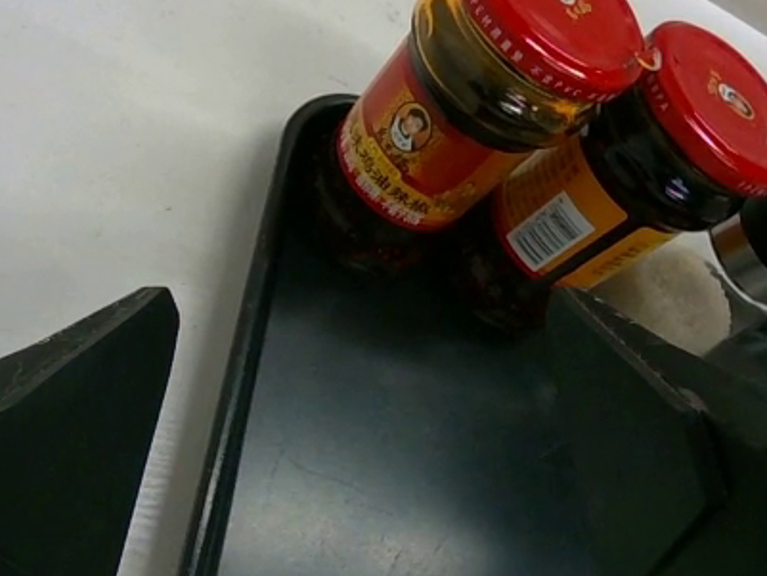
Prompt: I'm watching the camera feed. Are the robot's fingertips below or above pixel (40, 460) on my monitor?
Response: In the picture, the robot's fingertips are above pixel (40, 460).

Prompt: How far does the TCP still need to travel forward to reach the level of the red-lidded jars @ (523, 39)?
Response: Around 0.083m to go.

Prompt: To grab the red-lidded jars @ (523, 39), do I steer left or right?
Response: Looks like right.

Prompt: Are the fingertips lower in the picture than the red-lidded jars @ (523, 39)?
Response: Yes.

